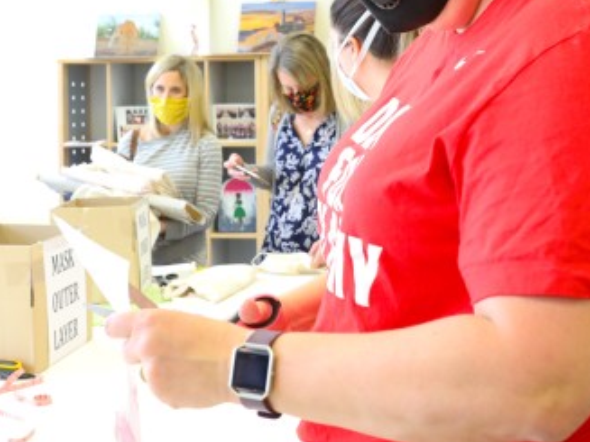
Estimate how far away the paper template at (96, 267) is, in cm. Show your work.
Opposite edges: (58, 217), (127, 310)
True size across the view: about 12.1 cm
Size in pixels = sqrt((127 - 58)^2 + (310 - 217)^2) = 116 px
Focal length: about 880 px
Depth = focal length * true size / size in pixels = 880 * 12.1 / 116 = 91.8 cm
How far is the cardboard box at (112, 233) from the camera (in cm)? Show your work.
Opposite edges: (58, 205), (150, 285)
True size across the view: about 27.2 cm
Size in pixels = sqrt((150 - 58)^2 + (285 - 205)^2) = 122 px
Depth = focal length * true size / size in pixels = 880 * 27.2 / 122 = 196.2 cm
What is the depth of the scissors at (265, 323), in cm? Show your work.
Opposite edges: (236, 324), (273, 296)
True size across the view: about 5.7 cm
Size in pixels = sqrt((273 - 236)^2 + (324 - 296)^2) = 46 px
Depth = focal length * true size / size in pixels = 880 * 5.7 / 46 = 109.0 cm
